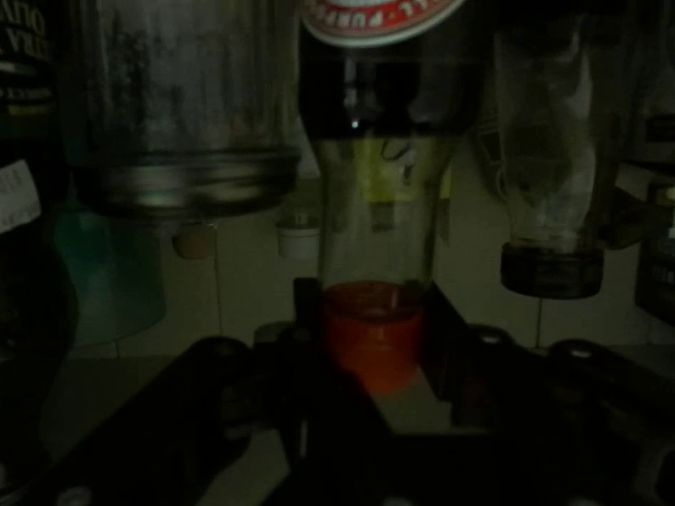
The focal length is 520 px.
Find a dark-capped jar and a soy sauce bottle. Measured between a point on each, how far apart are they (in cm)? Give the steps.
Dark-capped jar: pixel (550, 269), depth ≈ 22.0 cm
Soy sauce bottle: pixel (387, 100), depth ≈ 12.0 cm
Difference in the image plane ≈ 10.1 cm
Depth difference = 22.0 - 12.0 = 10.0 cm
Total distance = sqrt(difference in the image plane^2 + depth difference^2) = sqrt(10.1^2 + 10.0^2) = 14.2 cm
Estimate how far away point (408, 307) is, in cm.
14.5
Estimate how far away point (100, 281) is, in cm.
22.9
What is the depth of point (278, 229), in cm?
33.9
